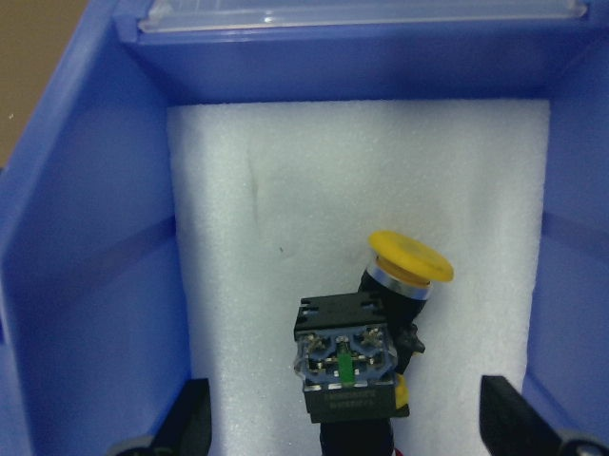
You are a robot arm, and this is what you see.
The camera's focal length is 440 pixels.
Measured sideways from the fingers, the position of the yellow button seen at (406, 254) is 1 inch right.
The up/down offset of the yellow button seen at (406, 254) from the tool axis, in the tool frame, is 2 inches up.
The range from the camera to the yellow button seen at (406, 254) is 7 inches.
